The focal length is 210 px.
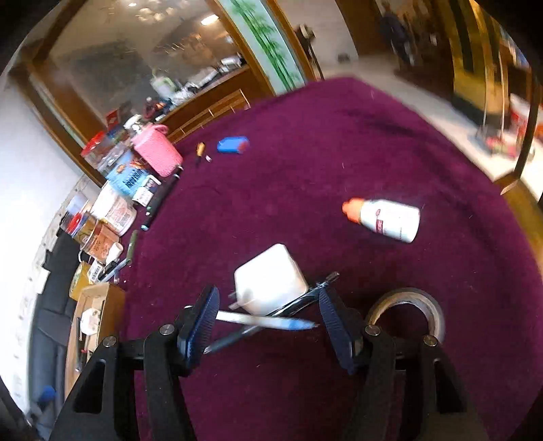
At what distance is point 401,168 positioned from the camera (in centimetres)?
19.4

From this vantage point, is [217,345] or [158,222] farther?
[158,222]

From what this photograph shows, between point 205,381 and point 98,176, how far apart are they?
189.9 centimetres

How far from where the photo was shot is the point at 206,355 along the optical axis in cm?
17.3

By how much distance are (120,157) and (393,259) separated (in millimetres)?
587

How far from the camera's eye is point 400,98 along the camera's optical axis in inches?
60.82

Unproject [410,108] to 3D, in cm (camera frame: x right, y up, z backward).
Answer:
(23.7, 20.9, -24.0)

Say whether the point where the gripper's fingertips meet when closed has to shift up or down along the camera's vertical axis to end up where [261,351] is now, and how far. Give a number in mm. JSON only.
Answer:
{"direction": "down", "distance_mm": 62}

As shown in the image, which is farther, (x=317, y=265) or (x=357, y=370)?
(x=317, y=265)

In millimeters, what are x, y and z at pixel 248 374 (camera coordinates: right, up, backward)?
(-16, -119, -147)

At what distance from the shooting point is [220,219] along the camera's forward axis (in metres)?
0.28

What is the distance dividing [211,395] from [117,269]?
13.16 inches

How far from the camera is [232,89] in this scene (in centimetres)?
92.1

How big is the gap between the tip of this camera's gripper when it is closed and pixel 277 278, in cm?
2.9

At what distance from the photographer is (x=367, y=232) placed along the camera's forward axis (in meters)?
0.18

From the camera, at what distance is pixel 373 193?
0.642 feet

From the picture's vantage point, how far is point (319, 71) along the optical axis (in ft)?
7.73

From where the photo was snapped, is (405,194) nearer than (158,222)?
Yes

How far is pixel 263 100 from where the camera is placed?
0.51m

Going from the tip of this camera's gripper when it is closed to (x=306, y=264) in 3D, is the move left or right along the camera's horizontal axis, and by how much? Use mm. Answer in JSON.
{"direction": "right", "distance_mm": 34}

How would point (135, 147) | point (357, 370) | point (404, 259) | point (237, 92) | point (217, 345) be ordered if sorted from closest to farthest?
point (357, 370) < point (404, 259) < point (217, 345) < point (135, 147) < point (237, 92)

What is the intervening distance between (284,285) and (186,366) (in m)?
0.10

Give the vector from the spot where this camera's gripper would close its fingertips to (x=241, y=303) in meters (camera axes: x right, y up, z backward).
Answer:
(-0.022, -0.019, -0.029)

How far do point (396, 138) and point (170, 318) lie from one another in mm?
373

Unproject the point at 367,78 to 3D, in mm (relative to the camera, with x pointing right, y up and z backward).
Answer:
(1400, 2184, -2087)

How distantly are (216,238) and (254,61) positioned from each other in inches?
41.75

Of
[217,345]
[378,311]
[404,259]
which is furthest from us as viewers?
[217,345]
